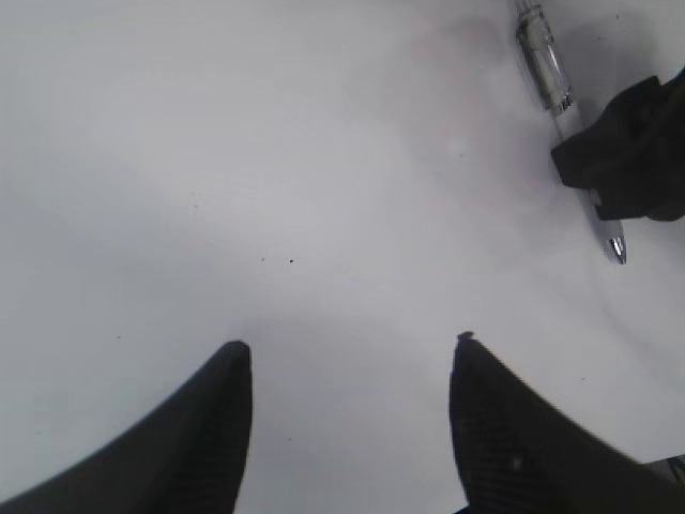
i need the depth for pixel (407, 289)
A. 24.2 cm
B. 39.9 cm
A
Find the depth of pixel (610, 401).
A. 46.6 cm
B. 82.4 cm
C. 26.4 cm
C
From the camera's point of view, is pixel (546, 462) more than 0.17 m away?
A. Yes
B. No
B
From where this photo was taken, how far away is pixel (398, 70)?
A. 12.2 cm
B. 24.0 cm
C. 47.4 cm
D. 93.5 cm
B
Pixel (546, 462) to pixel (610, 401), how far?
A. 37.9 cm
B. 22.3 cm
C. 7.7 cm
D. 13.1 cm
B
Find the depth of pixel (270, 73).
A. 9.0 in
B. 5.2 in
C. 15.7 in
A
